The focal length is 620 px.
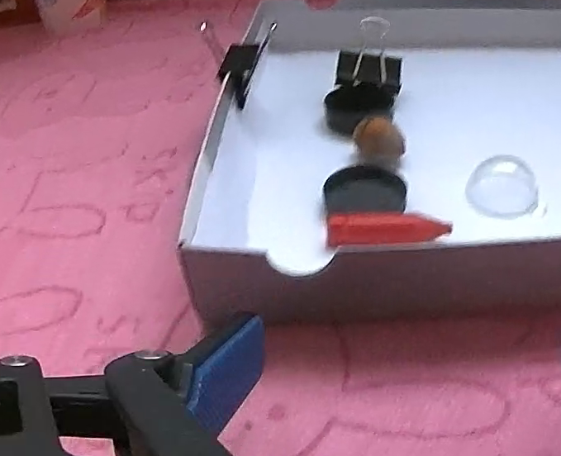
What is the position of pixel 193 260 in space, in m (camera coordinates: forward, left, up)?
(0.189, 0.027, -0.010)

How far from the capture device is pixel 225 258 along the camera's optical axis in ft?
0.609

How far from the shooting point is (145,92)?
0.355 metres

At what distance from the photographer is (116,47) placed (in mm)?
418

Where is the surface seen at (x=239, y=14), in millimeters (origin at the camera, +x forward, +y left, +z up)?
(439, 35, 156)

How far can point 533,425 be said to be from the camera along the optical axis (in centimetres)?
16.4

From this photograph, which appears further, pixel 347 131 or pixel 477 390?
pixel 347 131

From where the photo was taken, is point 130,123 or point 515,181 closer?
point 515,181

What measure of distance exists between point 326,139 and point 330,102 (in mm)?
20

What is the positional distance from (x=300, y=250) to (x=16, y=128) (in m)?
0.208

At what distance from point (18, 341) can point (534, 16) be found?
336 mm

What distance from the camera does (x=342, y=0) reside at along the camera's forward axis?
1.192ft

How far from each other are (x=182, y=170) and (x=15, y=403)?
0.199 meters

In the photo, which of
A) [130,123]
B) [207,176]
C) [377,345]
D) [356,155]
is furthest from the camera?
[130,123]

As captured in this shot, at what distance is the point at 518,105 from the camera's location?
30.1cm

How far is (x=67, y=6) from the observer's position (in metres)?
0.442

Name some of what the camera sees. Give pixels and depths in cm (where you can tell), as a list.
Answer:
- shallow white tray (505, 273): 18.2 cm
- clear dome (502, 185)
- binder clip (370, 67): 30.4 cm
- nut (379, 139): 26.2 cm

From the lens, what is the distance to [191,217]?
0.663ft
